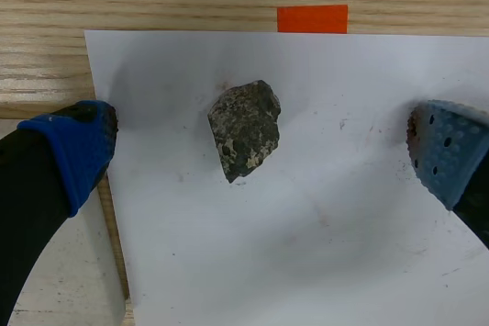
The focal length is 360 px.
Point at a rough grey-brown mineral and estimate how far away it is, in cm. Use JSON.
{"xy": [244, 113], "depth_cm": 10.4}
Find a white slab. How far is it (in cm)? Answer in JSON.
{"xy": [71, 292], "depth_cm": 14.7}
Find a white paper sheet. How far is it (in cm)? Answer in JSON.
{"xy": [330, 240], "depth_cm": 14.3}
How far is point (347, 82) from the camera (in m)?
0.11
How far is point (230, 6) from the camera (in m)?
0.11
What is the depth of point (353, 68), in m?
0.11
